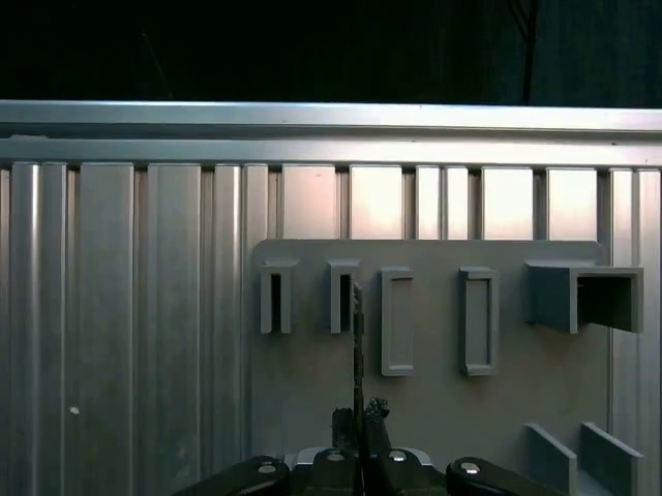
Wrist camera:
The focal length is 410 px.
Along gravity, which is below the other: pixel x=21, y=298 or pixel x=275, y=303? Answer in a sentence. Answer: It's pixel x=21, y=298.
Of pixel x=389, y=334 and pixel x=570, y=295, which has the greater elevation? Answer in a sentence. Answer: Pixel x=570, y=295 is higher.
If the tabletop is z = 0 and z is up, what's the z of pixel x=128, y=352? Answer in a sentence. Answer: It's 0.0 cm up.
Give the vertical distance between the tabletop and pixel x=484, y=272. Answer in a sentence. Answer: Its height is 1.8 cm.
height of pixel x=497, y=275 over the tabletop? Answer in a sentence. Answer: It's 1.8 cm up.
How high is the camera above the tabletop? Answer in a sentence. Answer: The camera is at 24.2 cm.
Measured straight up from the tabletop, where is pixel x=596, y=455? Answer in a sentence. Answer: Its height is 1.9 cm.
